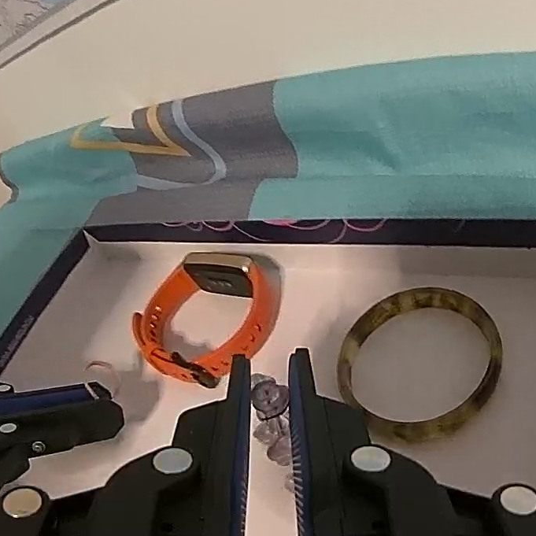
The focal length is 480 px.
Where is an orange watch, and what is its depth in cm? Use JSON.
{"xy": [204, 271], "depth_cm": 23.5}
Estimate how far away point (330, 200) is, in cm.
26.6
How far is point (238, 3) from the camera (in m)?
0.273
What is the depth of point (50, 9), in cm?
34.0
